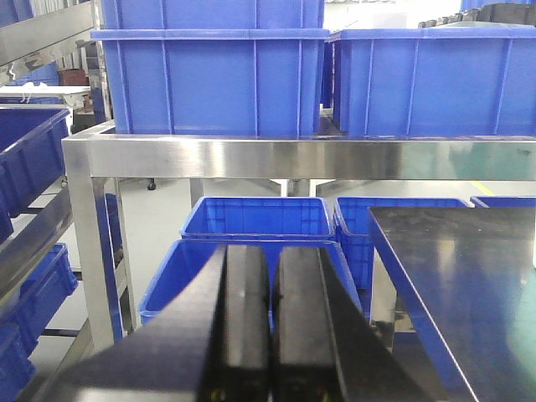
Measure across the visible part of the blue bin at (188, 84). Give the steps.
Physical span ≈ 31.9 cm
Endpoints: (110, 84), (320, 84)
Span in pixels = 320 - 110 = 210 px
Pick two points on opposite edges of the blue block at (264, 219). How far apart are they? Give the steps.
Physical span ≈ 41.9 cm
Endpoints: (187, 219), (331, 219)
Span in pixels = 331 - 187 = 144 px
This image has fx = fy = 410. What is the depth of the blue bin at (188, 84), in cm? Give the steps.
Distance = focal length · physical span / span in pixels = 410 · 31.9 / 210 = 62.3 cm
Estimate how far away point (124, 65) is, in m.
0.621
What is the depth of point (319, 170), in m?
0.604
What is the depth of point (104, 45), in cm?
61.6
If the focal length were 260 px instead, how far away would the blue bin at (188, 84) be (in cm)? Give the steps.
Distance = focal length · physical span / span in pixels = 260 · 31.9 / 210 = 39.5 cm
